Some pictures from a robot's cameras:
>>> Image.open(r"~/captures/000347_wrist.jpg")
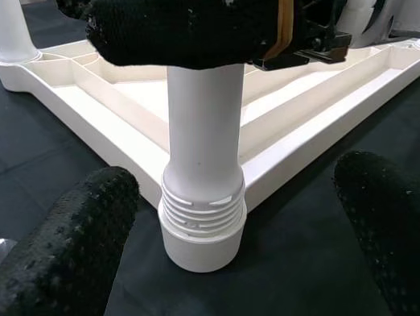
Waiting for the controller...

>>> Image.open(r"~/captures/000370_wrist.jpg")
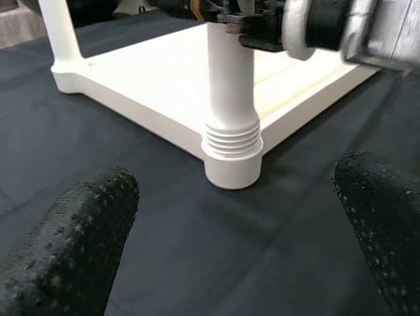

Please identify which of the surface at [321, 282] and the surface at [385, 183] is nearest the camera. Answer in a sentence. That's the surface at [385, 183].
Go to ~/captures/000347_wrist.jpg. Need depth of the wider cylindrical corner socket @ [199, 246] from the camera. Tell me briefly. Around 0.181 m.
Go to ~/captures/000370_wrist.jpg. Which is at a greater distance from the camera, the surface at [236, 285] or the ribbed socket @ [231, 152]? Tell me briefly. The ribbed socket @ [231, 152], by depth.
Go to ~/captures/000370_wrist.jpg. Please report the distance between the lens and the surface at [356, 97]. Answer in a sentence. It's roughly 0.412 m from the lens.
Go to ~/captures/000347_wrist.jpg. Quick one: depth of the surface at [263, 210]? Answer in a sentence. The camera is 0.232 m from the surface at [263, 210].
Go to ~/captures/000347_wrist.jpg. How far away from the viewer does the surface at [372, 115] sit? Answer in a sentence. Its depth is about 0.348 m.
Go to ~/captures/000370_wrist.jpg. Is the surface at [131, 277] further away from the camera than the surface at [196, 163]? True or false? False.
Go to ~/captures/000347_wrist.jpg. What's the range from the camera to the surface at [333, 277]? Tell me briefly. 0.191 m, roughly.
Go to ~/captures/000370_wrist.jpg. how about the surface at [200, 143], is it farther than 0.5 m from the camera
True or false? False.
